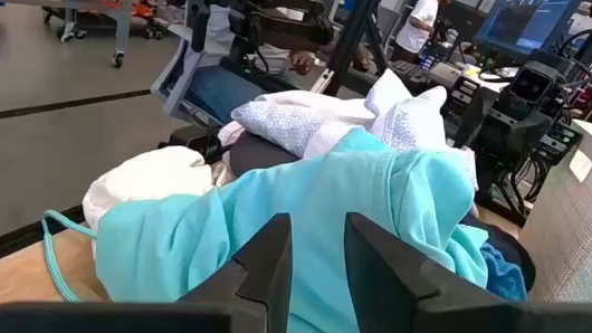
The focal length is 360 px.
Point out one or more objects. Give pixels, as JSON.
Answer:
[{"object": "teal garment", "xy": [343, 210]}]

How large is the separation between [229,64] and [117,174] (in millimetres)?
590

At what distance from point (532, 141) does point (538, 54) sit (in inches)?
6.41

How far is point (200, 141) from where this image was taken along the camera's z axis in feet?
1.447

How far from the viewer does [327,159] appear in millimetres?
208

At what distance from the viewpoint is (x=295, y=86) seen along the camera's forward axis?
859 millimetres

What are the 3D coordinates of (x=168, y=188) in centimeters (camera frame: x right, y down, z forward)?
(-12.7, 2.2, 35.1)

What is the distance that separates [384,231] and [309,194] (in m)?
0.117

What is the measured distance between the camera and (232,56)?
0.855 m

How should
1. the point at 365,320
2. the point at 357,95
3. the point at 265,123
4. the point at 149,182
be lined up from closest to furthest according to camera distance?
1. the point at 365,320
2. the point at 149,182
3. the point at 265,123
4. the point at 357,95

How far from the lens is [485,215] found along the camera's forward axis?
2.247 ft

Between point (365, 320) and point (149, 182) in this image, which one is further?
point (149, 182)

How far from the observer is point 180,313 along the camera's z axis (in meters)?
0.034

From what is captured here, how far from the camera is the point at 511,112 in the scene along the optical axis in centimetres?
56.2

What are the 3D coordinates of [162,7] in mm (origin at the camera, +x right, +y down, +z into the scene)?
(-1320, -1570, 3488)

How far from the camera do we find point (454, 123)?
1.914ft

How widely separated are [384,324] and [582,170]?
558 mm

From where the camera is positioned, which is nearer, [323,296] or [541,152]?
[323,296]
